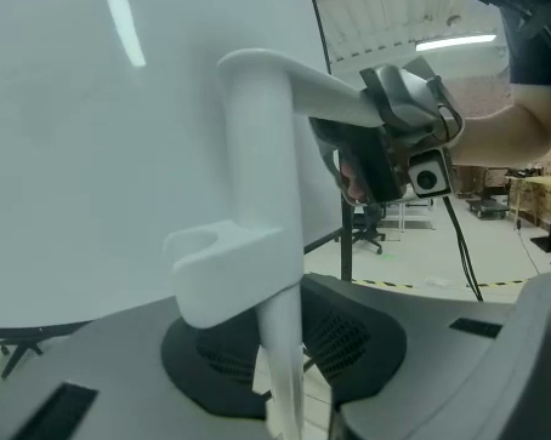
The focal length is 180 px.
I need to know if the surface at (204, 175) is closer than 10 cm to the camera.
no
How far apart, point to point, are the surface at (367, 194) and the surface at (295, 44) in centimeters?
Approximately 46.0 cm.
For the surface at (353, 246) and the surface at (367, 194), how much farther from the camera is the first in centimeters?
By about 210.5 cm.
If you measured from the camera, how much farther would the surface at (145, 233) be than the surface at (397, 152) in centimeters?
It's 9.2 cm deeper.
